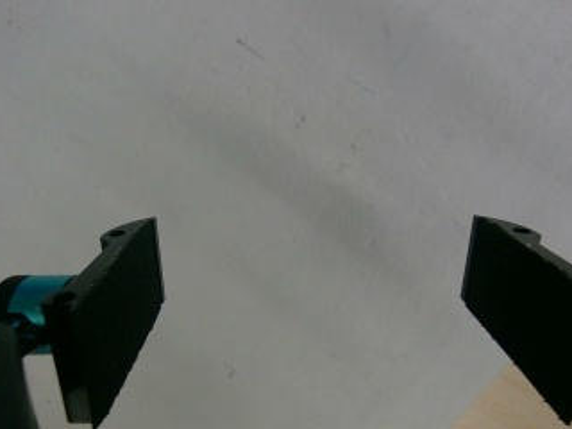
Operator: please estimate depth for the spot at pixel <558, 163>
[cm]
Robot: Around 16.9 cm
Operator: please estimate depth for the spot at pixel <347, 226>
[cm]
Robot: Around 18.0 cm
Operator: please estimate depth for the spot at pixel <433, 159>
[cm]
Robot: Around 17.3 cm
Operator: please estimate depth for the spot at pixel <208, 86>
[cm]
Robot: Around 17.7 cm
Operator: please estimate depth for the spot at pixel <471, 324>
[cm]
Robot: Around 18.3 cm
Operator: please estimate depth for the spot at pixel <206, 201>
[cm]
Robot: Around 18.5 cm
